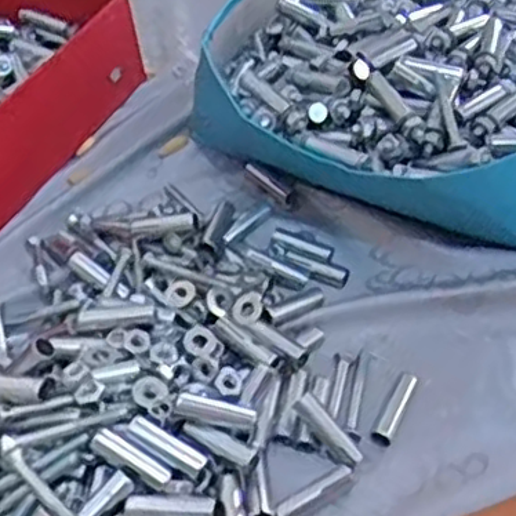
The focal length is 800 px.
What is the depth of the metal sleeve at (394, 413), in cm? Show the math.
Opposite edges: (413, 374), (378, 443)
Actual size ≈ 3.9 cm
Apparent size = √((413 - 378)² + (443 - 374)²) = 77 px
Depth = focal length · actual size / apparent size = 800 · 3.9 / 77 = 40.5 cm
